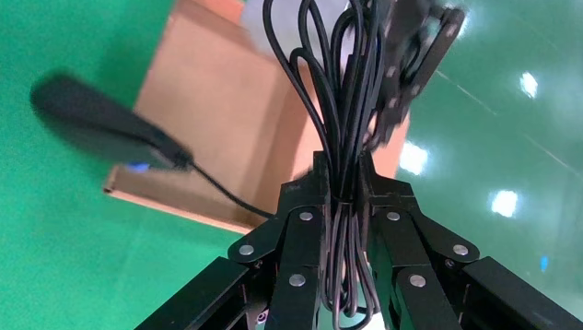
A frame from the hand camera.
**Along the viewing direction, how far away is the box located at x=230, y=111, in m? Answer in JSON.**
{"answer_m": 0.49}

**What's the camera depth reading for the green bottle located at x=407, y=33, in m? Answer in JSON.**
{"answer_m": null}

